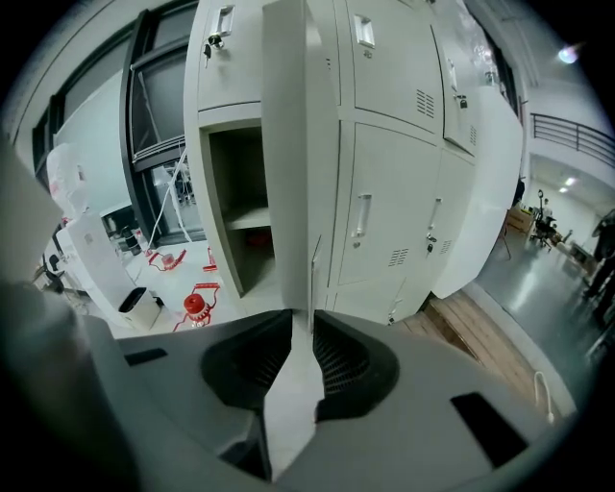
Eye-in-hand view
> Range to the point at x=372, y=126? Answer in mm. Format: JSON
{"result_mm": 234}
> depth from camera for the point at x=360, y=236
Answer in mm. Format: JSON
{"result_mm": 357}
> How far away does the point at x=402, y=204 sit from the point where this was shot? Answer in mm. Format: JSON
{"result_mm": 334}
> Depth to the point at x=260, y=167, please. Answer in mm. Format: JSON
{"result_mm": 578}
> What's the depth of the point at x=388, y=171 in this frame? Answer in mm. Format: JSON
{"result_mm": 286}
